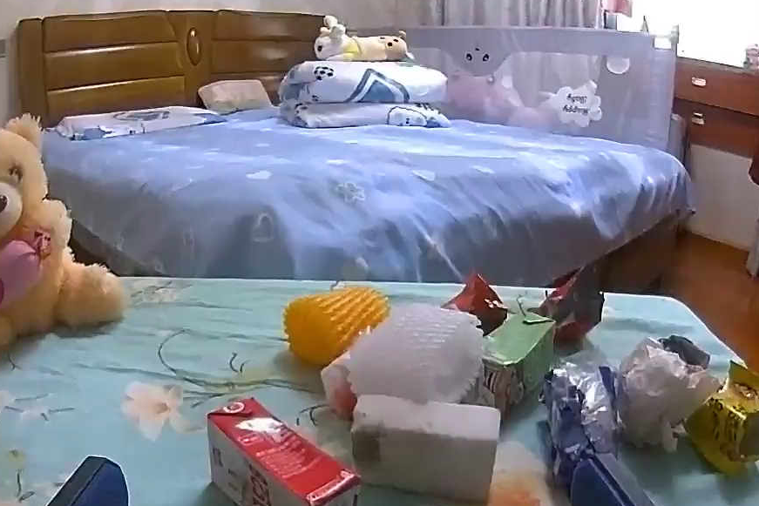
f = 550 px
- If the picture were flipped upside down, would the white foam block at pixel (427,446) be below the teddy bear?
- no
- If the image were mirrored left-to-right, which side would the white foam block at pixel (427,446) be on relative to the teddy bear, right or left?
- left
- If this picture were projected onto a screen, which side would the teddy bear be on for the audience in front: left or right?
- left
